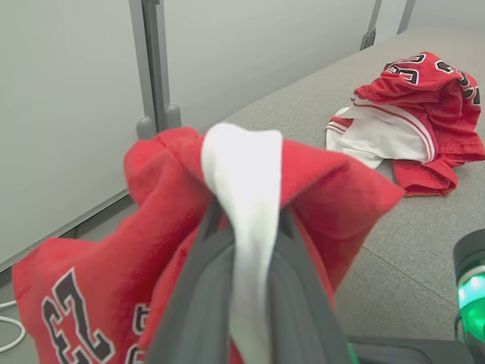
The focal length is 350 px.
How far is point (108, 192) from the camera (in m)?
0.782
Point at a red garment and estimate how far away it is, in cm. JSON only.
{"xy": [420, 86], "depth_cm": 41.4}
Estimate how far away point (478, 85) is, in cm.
68.0
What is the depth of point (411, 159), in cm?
44.6
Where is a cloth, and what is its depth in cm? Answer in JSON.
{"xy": [408, 122], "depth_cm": 45.0}
